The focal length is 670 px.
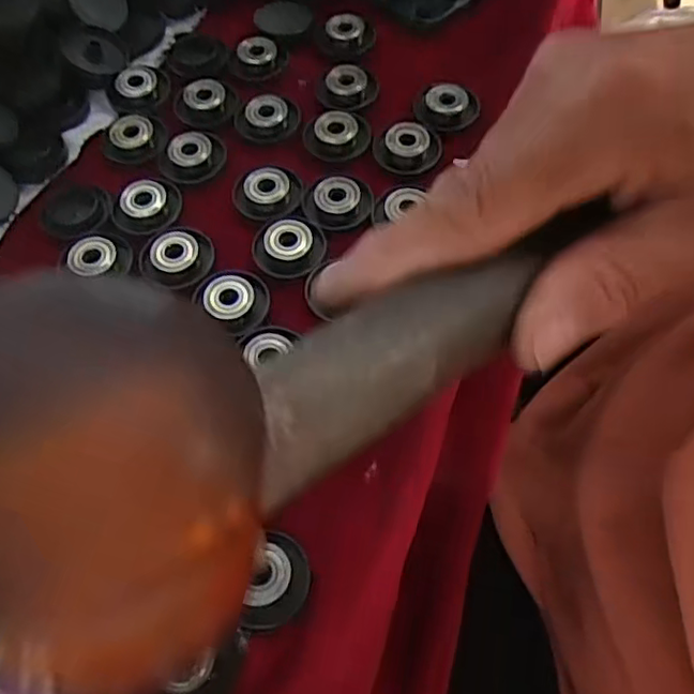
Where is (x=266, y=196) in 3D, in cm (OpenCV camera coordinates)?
(-3.8, -7.0, 31.2)

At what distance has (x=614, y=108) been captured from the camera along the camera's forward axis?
5.85 inches

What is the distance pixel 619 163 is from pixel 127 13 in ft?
1.057

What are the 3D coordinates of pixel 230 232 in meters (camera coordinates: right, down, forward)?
(-0.053, -0.053, 0.309)

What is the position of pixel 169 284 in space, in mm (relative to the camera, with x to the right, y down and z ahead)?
(-78, -27, 294)

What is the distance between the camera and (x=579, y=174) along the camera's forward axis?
152 mm

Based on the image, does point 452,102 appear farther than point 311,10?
No

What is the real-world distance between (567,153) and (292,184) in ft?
0.627

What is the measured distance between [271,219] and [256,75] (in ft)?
0.328

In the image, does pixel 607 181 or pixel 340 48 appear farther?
pixel 340 48

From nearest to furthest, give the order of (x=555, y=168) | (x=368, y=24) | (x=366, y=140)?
(x=555, y=168) < (x=366, y=140) < (x=368, y=24)

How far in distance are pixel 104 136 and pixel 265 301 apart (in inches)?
5.05

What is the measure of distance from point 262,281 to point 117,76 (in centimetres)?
14.9

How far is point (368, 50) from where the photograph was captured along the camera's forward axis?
359 mm

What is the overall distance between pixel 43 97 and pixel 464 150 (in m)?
0.211

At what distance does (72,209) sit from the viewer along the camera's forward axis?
1.044 feet

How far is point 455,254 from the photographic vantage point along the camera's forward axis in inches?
6.31

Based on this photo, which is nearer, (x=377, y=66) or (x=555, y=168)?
(x=555, y=168)

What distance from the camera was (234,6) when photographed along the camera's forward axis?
37.9cm

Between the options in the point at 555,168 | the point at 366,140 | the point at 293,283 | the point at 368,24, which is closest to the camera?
the point at 555,168

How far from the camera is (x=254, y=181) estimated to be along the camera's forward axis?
0.313 m

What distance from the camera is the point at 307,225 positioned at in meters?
0.305

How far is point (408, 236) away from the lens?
0.164m
